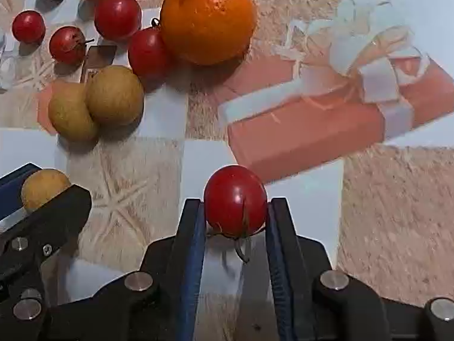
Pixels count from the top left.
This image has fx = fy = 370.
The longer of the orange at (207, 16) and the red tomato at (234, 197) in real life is the orange.
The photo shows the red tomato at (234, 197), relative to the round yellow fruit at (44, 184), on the right.
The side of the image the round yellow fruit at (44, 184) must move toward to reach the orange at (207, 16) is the right.
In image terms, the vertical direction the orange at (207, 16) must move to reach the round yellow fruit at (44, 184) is down.
